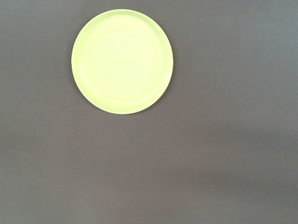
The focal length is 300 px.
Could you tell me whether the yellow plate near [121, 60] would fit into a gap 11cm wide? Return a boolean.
False
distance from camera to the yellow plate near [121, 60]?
Somewhere near 21.6in.
